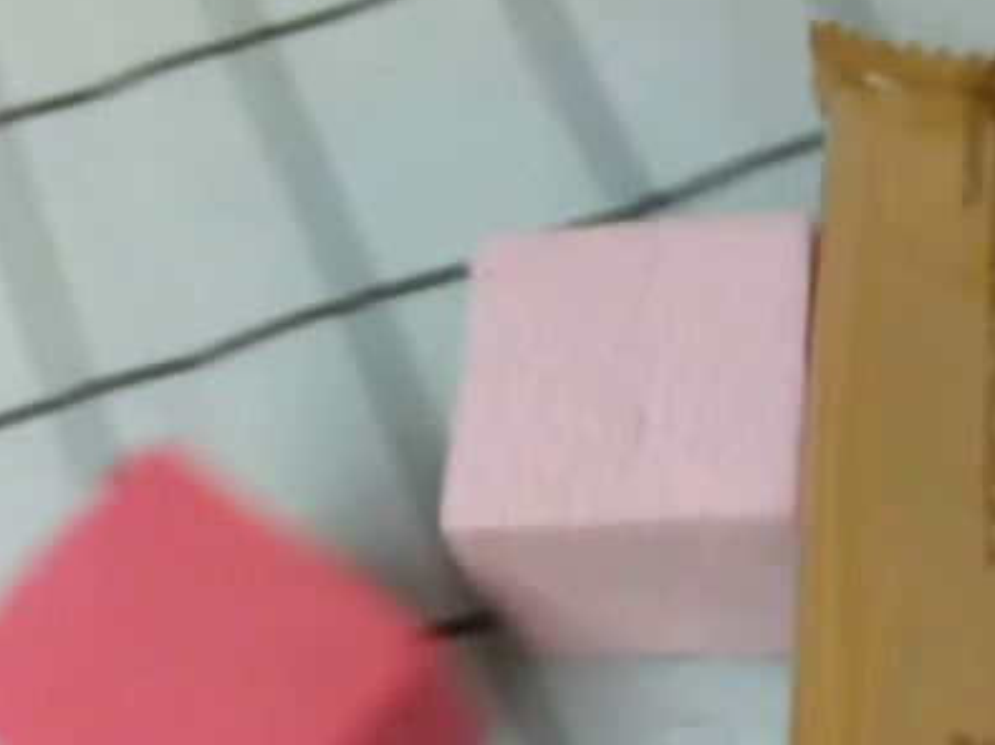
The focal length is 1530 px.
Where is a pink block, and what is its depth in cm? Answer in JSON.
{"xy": [622, 478], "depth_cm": 15.3}
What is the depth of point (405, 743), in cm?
15.0
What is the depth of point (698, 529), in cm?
15.2
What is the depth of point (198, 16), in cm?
22.7
